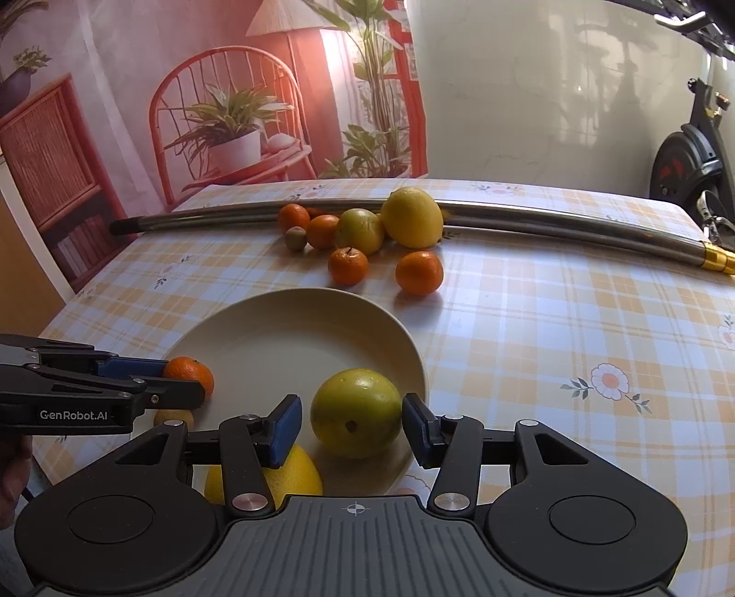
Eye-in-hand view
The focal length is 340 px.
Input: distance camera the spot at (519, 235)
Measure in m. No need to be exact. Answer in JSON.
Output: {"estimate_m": 0.31}
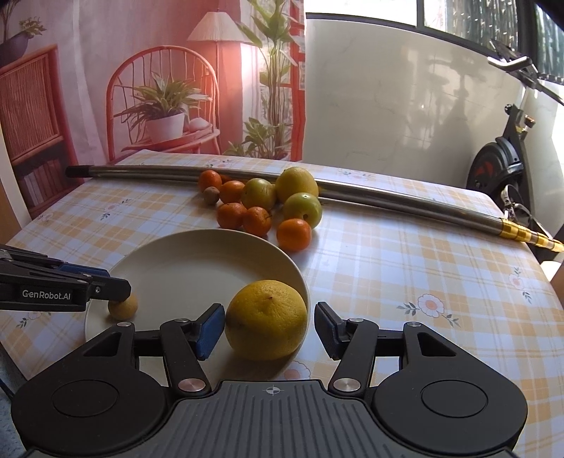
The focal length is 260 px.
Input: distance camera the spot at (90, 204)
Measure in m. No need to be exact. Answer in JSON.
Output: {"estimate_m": 0.40}
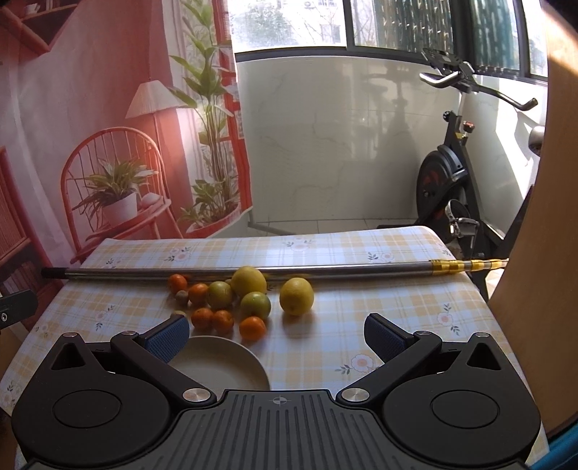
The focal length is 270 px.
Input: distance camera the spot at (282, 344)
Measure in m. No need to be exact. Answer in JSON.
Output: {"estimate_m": 0.38}
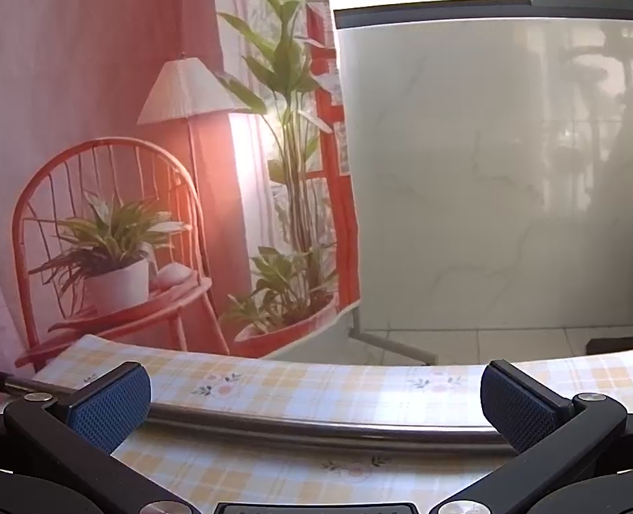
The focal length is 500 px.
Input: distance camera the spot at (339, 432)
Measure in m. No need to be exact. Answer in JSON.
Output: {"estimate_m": 0.49}
